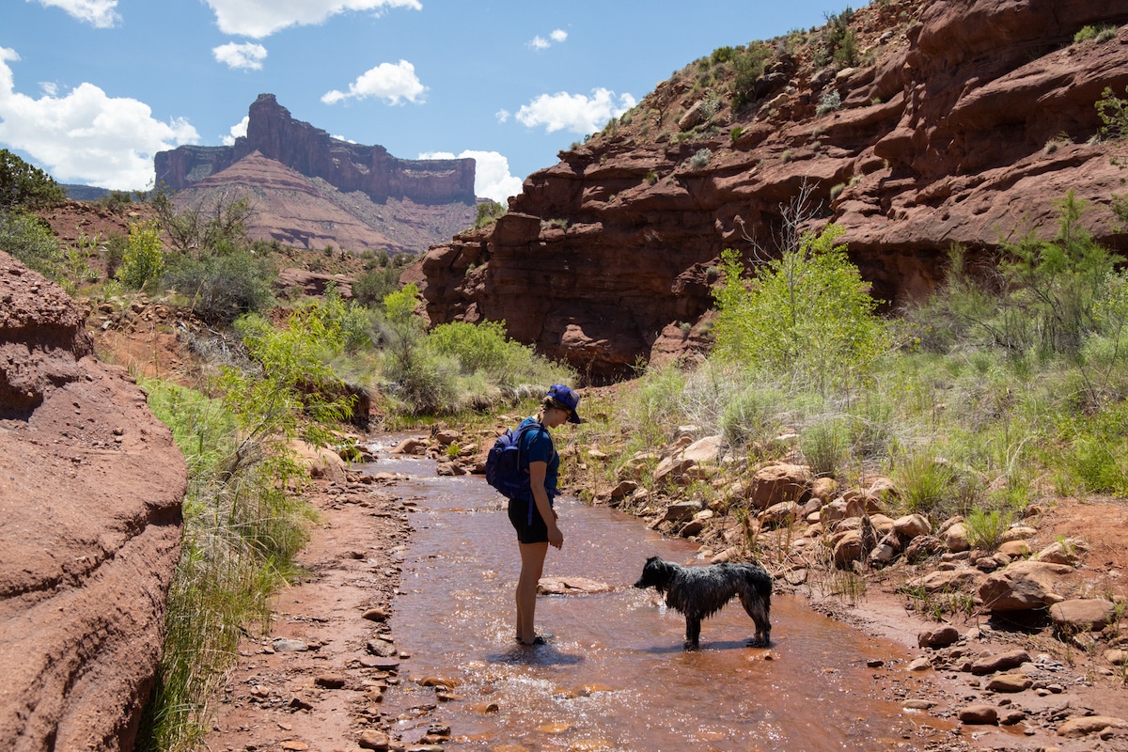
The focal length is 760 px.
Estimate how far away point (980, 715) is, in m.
3.920
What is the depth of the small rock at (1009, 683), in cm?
422.3
